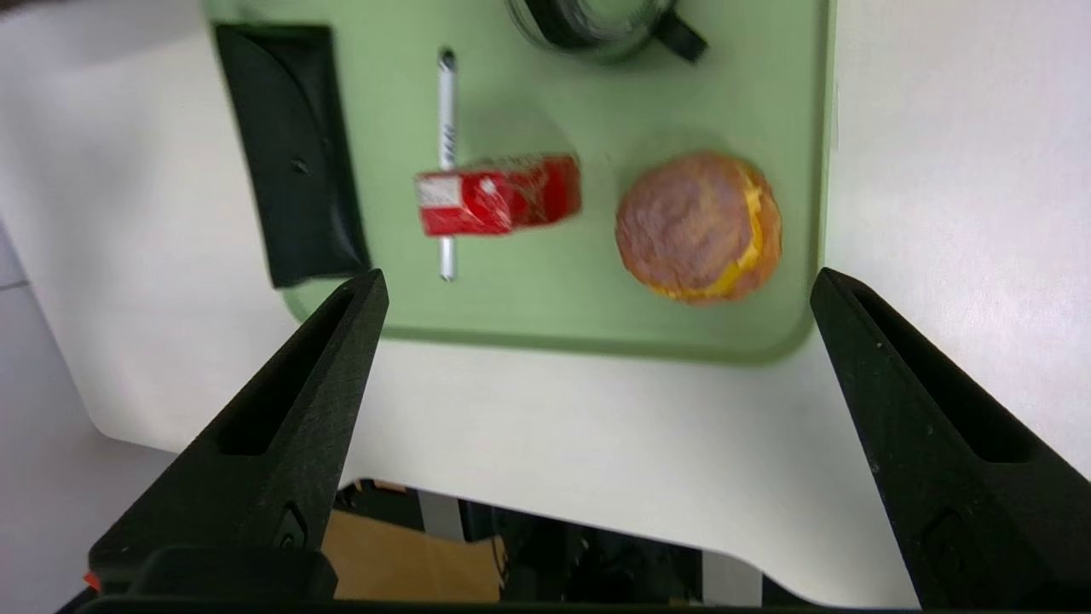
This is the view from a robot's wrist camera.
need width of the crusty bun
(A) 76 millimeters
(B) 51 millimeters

A

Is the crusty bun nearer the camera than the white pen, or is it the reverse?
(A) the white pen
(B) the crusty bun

B

